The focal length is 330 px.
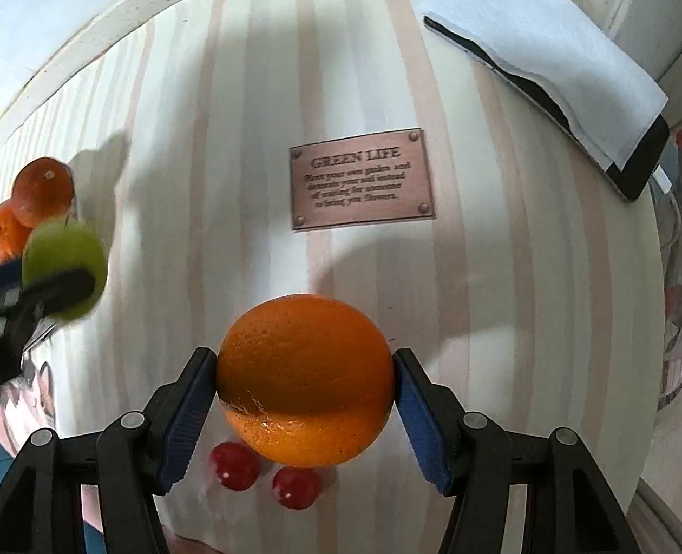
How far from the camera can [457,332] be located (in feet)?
0.49

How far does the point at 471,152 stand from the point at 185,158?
0.17 m

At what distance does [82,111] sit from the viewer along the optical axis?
9.58 inches

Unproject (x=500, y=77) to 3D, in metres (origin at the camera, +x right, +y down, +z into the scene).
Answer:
(0.093, -0.109, 0.148)

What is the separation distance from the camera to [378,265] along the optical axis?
0.16 metres

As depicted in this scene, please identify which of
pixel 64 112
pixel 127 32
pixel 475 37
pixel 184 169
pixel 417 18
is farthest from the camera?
pixel 64 112

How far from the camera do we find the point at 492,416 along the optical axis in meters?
0.14

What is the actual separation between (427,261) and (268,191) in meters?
0.09

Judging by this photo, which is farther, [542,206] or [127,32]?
[127,32]

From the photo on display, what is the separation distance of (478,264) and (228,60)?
20.9 cm

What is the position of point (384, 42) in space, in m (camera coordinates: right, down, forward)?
(0.030, -0.139, 0.165)

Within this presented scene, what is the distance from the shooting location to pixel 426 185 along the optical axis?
158 mm

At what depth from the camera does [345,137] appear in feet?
0.55

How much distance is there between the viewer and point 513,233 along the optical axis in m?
0.15

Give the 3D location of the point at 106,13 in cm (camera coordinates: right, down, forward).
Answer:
(-22.7, -26.9, 19.5)

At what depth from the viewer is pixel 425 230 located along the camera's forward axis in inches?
6.18

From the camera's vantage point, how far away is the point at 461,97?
0.503 ft

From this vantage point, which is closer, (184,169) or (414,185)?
(414,185)

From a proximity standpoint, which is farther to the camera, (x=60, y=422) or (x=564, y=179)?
(x=60, y=422)

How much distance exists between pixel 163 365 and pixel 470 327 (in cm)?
18.4

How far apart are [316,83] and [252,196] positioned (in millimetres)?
78

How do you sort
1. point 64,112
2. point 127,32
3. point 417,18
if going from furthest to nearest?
point 64,112 → point 127,32 → point 417,18

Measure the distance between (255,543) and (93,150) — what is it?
34.9 centimetres
